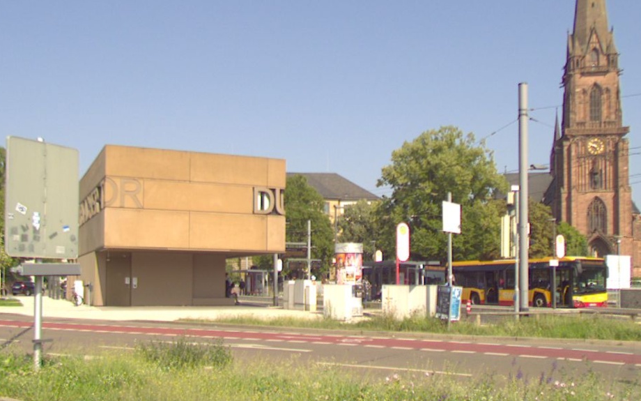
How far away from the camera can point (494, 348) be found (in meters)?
15.2

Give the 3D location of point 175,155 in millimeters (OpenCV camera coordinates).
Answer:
(-7082, -2077, 33712)

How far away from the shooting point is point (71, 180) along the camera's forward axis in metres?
10.2

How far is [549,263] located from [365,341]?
71.7 feet

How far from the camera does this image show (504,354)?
13.8 meters

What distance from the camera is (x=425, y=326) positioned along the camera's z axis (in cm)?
1846

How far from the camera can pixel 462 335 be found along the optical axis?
56.7ft

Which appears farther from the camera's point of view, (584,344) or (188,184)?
(188,184)

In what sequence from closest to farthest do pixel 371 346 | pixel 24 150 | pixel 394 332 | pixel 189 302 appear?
pixel 24 150 → pixel 371 346 → pixel 394 332 → pixel 189 302

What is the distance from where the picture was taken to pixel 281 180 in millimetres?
35933

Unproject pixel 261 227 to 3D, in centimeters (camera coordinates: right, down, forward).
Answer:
(-304, 136, 3515)

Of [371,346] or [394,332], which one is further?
[394,332]

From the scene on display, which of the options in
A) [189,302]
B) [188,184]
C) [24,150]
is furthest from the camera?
[189,302]

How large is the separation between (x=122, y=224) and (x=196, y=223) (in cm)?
357

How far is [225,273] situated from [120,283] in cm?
581

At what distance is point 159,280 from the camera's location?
3623 cm

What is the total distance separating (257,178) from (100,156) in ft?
25.3

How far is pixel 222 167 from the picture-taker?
3467 cm

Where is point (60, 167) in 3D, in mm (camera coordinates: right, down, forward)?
(-3772, -463, 10019)

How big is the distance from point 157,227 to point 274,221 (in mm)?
5975

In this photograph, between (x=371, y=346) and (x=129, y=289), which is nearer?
(x=371, y=346)

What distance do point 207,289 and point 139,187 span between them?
756cm

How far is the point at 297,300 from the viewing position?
3275cm
